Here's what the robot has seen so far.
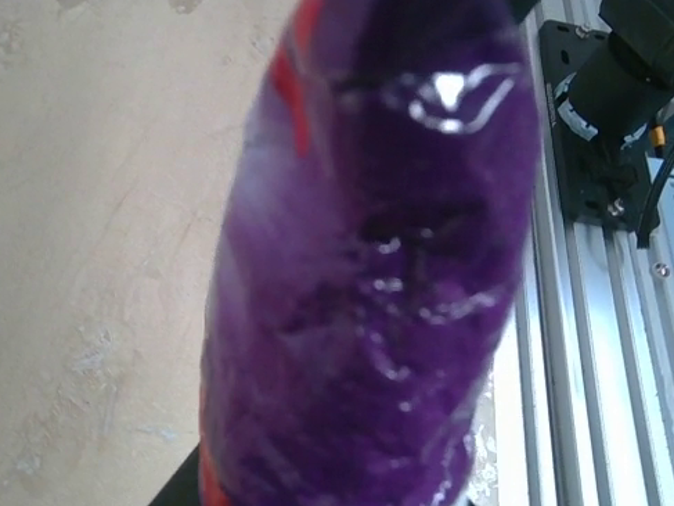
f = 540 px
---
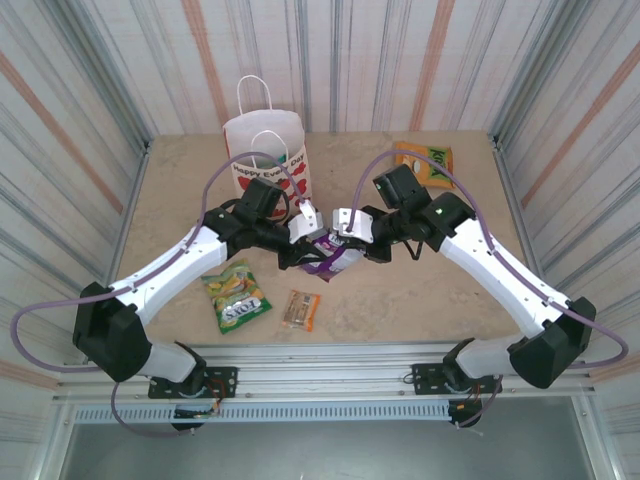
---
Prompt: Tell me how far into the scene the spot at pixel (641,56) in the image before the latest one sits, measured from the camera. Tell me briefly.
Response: It's 34.2 cm away.

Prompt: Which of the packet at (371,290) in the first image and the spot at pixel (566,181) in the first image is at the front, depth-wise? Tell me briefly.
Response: Going with the packet at (371,290) in the first image.

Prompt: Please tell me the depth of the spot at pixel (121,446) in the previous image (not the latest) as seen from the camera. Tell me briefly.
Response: Around 26.3 cm.

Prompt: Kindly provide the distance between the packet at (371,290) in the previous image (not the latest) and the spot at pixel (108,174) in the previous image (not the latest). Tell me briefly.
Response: I get 31.5 cm.

